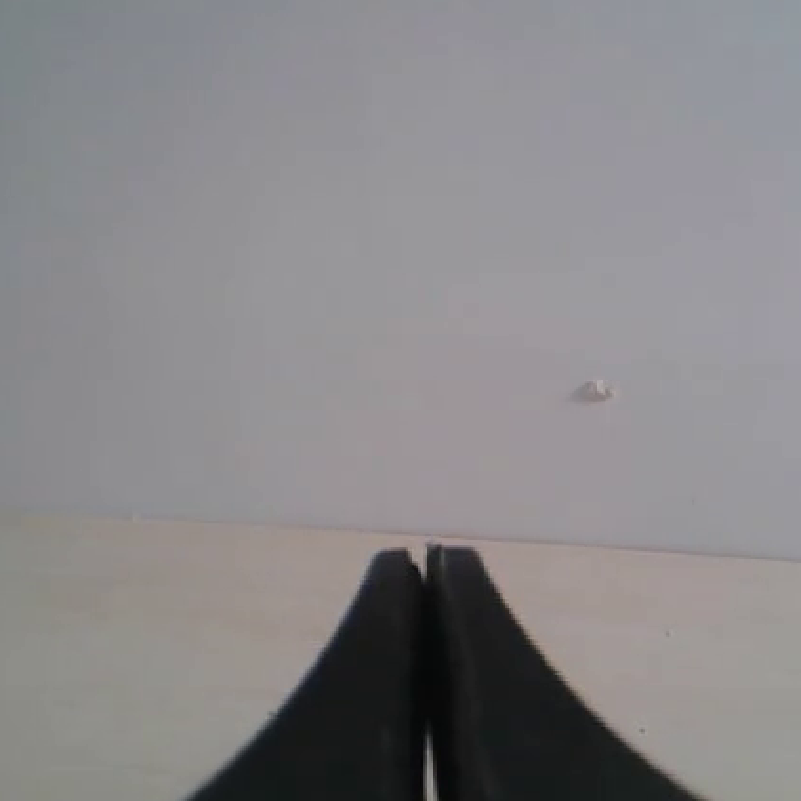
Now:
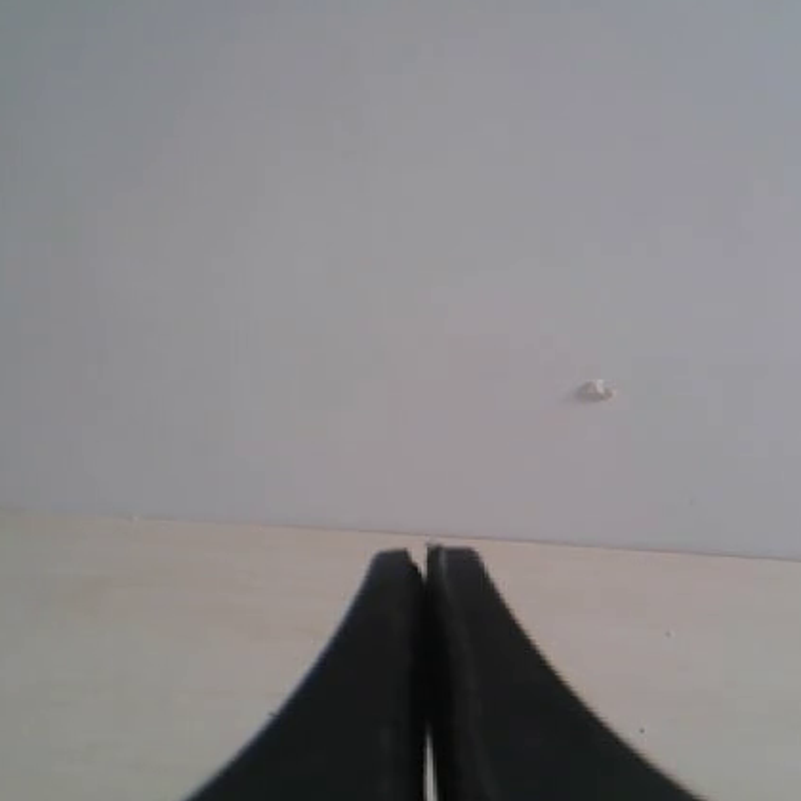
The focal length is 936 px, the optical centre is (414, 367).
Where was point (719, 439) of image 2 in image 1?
[719, 439]
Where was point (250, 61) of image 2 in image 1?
[251, 62]
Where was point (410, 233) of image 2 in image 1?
[411, 233]
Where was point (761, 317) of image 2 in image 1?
[761, 317]
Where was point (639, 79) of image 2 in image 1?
[639, 79]
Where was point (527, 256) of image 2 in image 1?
[527, 256]
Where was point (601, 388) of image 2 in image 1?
[601, 387]
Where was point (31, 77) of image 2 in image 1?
[31, 77]
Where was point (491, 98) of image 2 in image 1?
[491, 98]
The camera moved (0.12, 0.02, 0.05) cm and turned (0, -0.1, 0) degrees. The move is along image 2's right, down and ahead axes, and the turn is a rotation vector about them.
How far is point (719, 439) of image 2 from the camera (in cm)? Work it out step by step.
In image 1: (719, 439)
Lens distortion: small
Without the rotation = (719, 439) rotated by (0, 0.1, 0) degrees = (721, 439)
Shift in x = 721 - 719 = 2 px, too small to triangulate
Estimated depth ≈ 66.1 cm
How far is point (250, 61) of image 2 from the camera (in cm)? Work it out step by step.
In image 1: (251, 62)
Lens distortion: small
Without the rotation = (251, 62) rotated by (0, 0.1, 0) degrees = (253, 62)
Shift in x = 253 - 250 = 3 px, too small to triangulate
Estimated depth ≈ 56.5 cm
